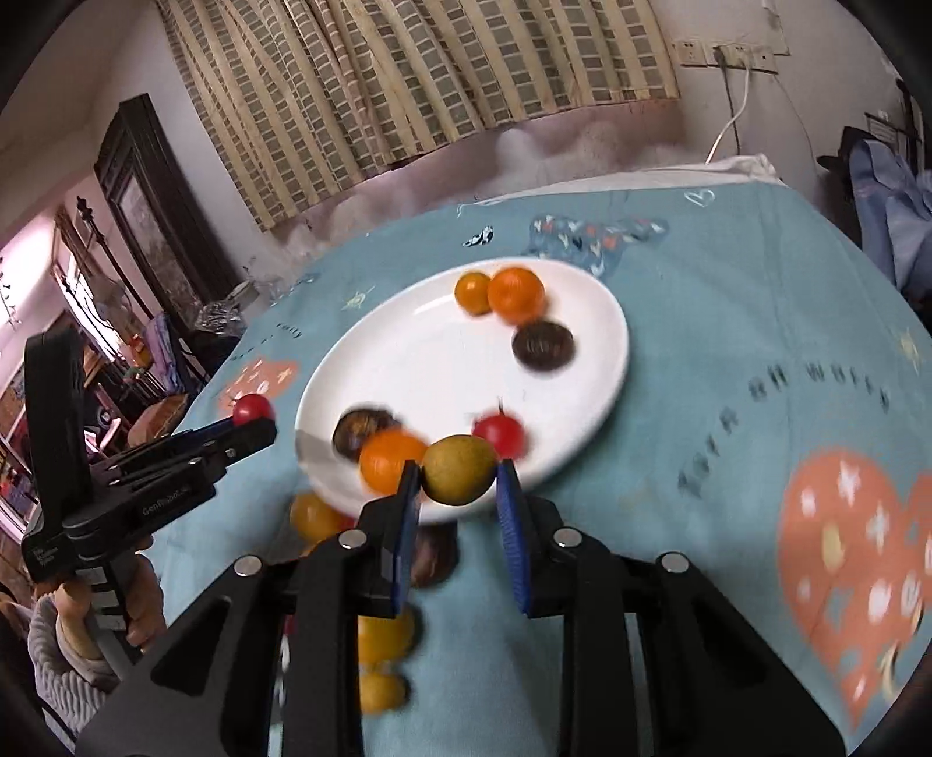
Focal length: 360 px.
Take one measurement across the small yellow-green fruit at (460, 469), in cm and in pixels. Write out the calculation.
Actual size ≈ 2.6 cm
Endpoints: (455, 435), (465, 504)
Size in pixels = √((465 − 455)² + (504 − 435)²) = 70 px
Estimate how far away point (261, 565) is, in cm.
6.1
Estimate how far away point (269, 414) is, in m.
0.201
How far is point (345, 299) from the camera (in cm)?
45.3
